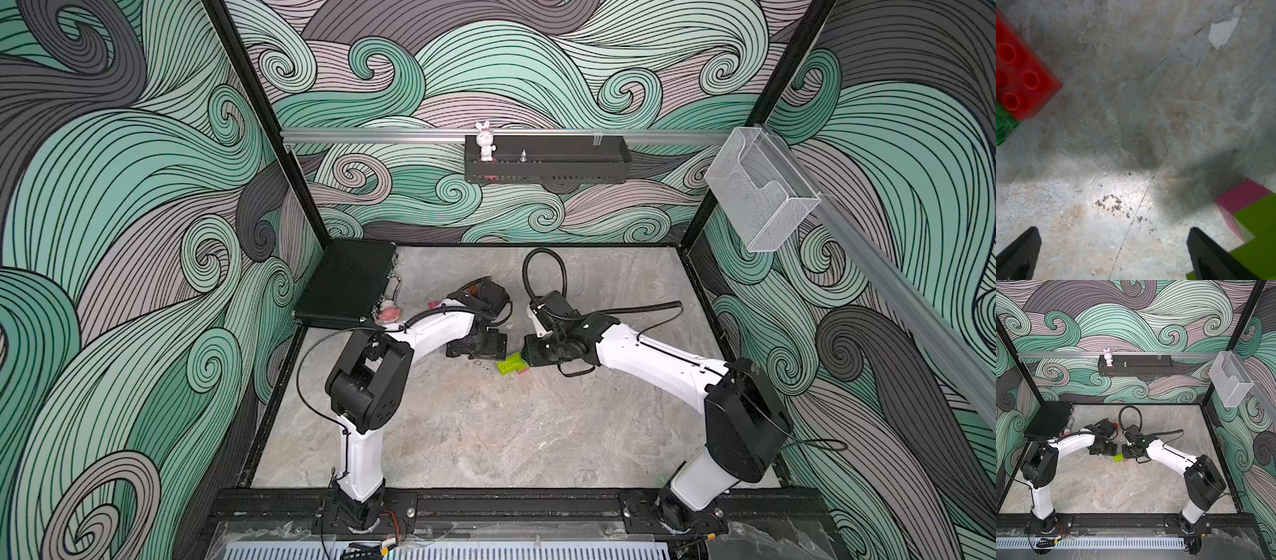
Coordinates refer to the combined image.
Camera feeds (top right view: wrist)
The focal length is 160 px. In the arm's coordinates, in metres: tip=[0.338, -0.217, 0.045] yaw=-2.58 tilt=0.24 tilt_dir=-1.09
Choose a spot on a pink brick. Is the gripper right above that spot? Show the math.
Pink brick: at (1241, 196)
Spot straight below the gripper: (1112, 198)
Offset right in the image ≈ 0.098 m
Offset up in the image ≈ 0.004 m
Image right, in the arm's axes = (cos(yaw), sin(yaw)) = (cos(-2.58), sin(-2.58)) = (-0.846, -0.533)
Image up, in the arm's axes = (-sin(yaw), cos(yaw)) = (0.533, -0.846)
Move = offset right * image right + offset up * image up = 0.098 * (-0.846, -0.533) + 0.004 * (0.533, -0.846) = (-0.081, -0.056) m
Target = tip + move = (0.338, -0.217) + (-0.081, -0.056) = (0.257, -0.273) m
Length of the move = sqrt((-0.081)^2 + (-0.056)^2) = 0.098 m
Lined up (within 0.02 m)? 0.098 >= 0.02, so no
